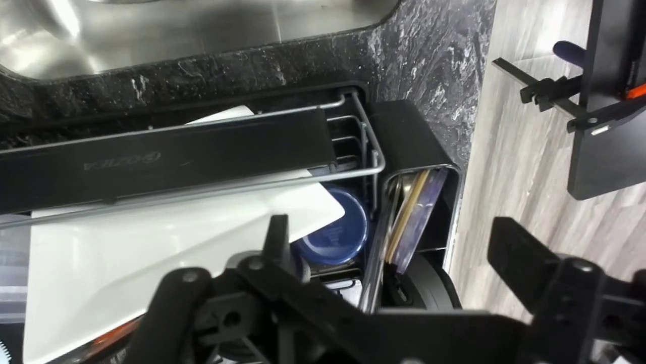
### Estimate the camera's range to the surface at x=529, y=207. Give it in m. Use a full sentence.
From the viewpoint of this photo, the surface at x=529, y=207 is 2.027 metres away.

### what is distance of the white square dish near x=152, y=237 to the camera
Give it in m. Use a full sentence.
The z-distance from the camera to the white square dish near x=152, y=237 is 0.254 metres.

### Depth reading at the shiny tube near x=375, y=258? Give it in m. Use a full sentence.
The distance between the lens and the shiny tube near x=375, y=258 is 0.254 metres.

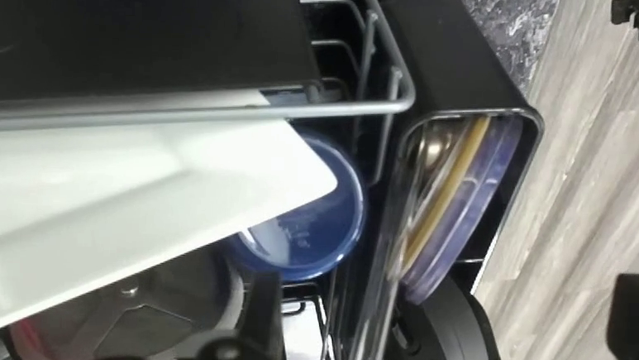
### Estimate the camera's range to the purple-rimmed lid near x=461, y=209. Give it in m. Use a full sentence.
From the viewpoint of this photo, the purple-rimmed lid near x=461, y=209 is 0.228 metres away.

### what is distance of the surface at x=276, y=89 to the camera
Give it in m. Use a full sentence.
The z-distance from the camera to the surface at x=276, y=89 is 0.226 metres.

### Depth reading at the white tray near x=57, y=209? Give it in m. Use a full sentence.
The distance between the lens and the white tray near x=57, y=209 is 0.196 metres.

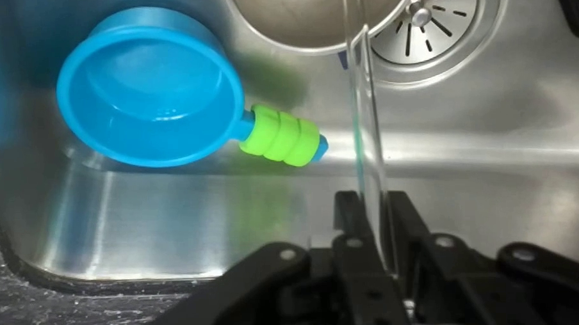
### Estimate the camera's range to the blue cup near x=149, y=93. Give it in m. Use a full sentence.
From the viewpoint of this photo, the blue cup near x=149, y=93 is 0.352 metres away.

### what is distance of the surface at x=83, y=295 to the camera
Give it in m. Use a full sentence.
The z-distance from the camera to the surface at x=83, y=295 is 0.298 metres.

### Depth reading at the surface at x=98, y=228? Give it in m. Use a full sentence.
The distance between the lens and the surface at x=98, y=228 is 0.335 metres.

